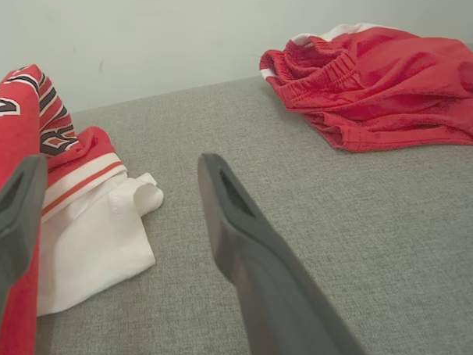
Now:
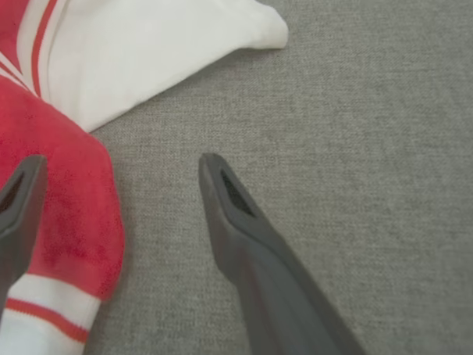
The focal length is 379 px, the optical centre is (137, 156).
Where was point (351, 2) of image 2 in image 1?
[184, 198]
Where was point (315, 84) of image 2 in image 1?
[156, 263]
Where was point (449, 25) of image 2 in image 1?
hidden
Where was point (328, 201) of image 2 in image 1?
[156, 352]
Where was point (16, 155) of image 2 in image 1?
out of view
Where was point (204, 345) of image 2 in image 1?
out of view
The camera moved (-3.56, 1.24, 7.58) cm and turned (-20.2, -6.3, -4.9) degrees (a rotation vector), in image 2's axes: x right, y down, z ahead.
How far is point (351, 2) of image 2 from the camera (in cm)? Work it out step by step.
In image 1: (184, 198)
Lens distortion: small
With the camera's turn undone = (184, 198) rotated by (20.2, 6.3, 4.9) degrees = (231, 68)
Shift in x = 231 - 351 = -120 px
Pixels from centre = 231 - 137 = 94 px
Depth = (focal length * move right - pixels from centre * move ahead) / shift = (379 * (-3.56) - 94 * 7.58) / (-120) = (-1349.24 - 712.52) / (-120) = -2061.76 / (-120) = 17.2 cm
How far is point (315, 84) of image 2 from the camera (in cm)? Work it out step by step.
In image 1: (156, 263)
Lens distortion: small
With the camera's turn undone = (156, 263) rotated by (20.2, 6.3, 4.9) degrees = (194, 130)
Shift in x = 194 - 315 = -121 px
Pixels from centre = 194 - 137 = 57 px
Depth = (focal length * move right - pixels from centre * move ahead) / shift = (379 * (-3.56) - 57 * 7.58) / (-121) = (-1349.24 - 432.06) / (-121) = -1781.3 / (-121) = 14.7 cm
